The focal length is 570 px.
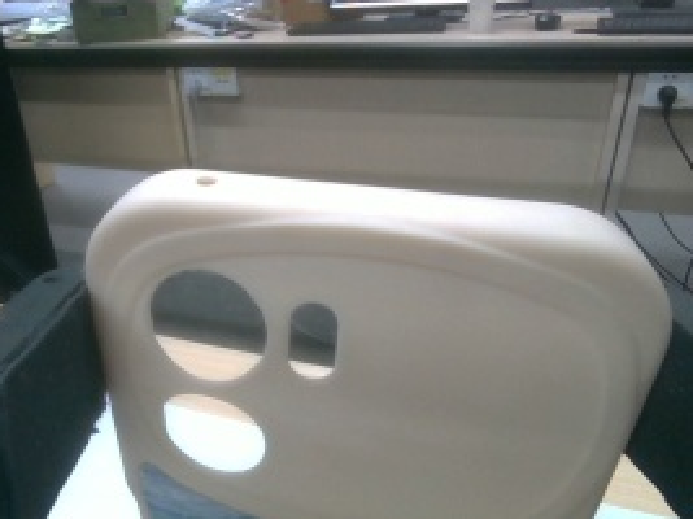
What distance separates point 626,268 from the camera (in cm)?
7.3

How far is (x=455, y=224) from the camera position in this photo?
7.2 cm

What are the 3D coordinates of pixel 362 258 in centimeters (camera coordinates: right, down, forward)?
(0.2, 0.0, 7.3)

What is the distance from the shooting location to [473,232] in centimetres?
7.2

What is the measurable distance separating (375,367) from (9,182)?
1.530 metres

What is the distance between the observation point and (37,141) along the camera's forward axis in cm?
187.6

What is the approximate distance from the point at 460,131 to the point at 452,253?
1.524 metres

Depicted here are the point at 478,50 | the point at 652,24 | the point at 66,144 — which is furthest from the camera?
the point at 66,144

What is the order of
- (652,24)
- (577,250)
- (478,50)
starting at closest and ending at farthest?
(577,250)
(478,50)
(652,24)

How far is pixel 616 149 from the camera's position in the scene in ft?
4.681

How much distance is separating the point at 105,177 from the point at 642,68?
240.3 centimetres

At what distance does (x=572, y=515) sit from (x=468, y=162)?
154.1 centimetres

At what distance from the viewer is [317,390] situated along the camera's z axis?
0.268ft

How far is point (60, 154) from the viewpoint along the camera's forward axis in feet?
6.157

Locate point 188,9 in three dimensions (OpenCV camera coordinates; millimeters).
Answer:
(-514, -815, 1771)

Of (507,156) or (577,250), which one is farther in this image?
(507,156)

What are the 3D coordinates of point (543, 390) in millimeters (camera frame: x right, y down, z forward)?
(26, 17, 78)

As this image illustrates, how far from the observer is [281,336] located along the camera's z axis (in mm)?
79

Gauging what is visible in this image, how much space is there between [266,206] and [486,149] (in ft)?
5.055

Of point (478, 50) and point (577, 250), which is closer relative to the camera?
point (577, 250)

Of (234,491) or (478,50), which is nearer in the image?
(234,491)

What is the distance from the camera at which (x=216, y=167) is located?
175.9cm

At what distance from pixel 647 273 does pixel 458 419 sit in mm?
31
